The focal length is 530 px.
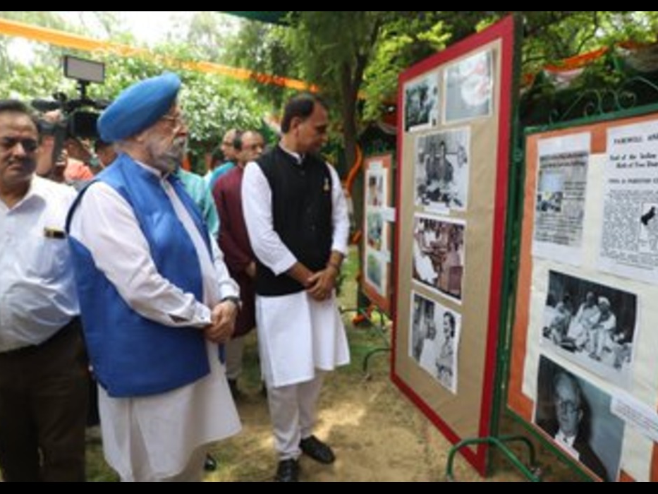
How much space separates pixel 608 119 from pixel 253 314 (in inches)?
98.6

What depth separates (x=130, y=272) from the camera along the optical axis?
5.42 ft

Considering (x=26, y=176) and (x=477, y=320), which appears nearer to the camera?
(x=26, y=176)

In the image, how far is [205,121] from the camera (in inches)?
439

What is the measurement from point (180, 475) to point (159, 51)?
11.8m

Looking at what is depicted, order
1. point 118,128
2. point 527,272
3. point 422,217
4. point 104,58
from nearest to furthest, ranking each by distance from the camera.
1. point 118,128
2. point 527,272
3. point 422,217
4. point 104,58

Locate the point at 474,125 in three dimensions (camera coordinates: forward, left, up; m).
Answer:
(2.73, -0.74, 0.62)

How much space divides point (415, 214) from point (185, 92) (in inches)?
361

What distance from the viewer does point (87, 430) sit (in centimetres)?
338

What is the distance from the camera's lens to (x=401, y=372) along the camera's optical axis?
3.81 metres

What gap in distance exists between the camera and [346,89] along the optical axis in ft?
16.3

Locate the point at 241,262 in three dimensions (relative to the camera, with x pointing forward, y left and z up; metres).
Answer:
(3.47, 0.57, -0.10)

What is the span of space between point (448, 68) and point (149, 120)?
178 centimetres

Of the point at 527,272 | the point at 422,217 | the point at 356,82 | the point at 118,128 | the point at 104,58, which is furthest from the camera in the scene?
the point at 104,58

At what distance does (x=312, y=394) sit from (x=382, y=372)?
156 cm

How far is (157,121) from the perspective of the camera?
6.13ft

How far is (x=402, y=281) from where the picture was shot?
365 cm

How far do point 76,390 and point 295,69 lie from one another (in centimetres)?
490

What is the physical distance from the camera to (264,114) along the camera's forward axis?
1243cm

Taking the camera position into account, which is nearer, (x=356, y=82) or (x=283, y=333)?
(x=283, y=333)

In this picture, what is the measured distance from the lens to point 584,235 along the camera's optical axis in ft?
6.94

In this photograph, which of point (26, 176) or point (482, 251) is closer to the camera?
point (26, 176)

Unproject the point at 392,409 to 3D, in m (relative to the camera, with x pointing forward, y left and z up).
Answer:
(3.66, -0.43, -1.11)
